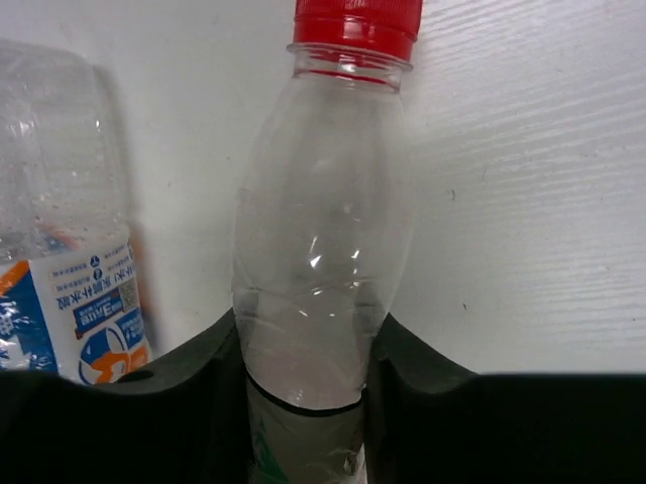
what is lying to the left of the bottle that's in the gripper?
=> another clear plastic bottle with a printed label is lying to its left.
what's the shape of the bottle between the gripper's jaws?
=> it's long and rounded, narrowing towards the neck.
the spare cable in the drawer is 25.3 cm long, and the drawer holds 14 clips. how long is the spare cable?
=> 25.3 cm
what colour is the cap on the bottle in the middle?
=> bright red
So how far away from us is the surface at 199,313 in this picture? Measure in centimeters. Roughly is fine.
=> 18 cm
